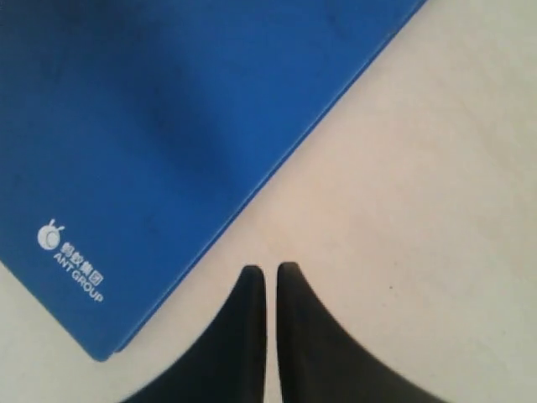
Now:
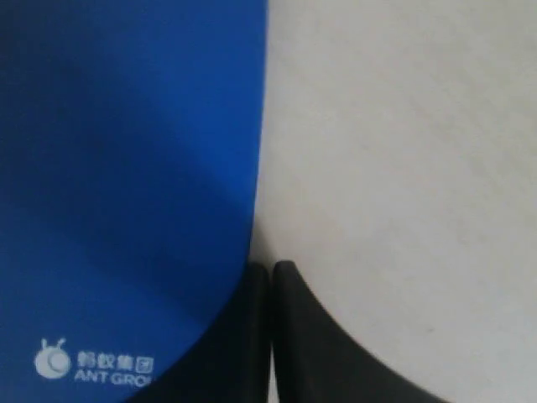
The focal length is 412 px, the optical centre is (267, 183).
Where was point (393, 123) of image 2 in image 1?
out of view
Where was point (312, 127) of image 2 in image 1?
out of view
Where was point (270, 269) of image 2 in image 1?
on the gripper
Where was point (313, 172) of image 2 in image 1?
out of view
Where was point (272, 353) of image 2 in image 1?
on the gripper
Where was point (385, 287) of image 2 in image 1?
out of view
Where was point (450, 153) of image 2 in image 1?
out of view
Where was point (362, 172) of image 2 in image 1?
out of view
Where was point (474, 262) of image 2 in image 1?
out of view
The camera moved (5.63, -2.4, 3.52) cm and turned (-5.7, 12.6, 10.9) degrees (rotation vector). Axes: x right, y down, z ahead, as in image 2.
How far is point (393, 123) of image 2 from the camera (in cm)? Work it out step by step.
Match in image 1: out of view, so can't triangulate
Depth by eye ≈ 11.3 cm
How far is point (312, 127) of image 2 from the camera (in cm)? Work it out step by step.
Match in image 1: out of view, so can't triangulate
Depth by eye ≈ 11.2 cm
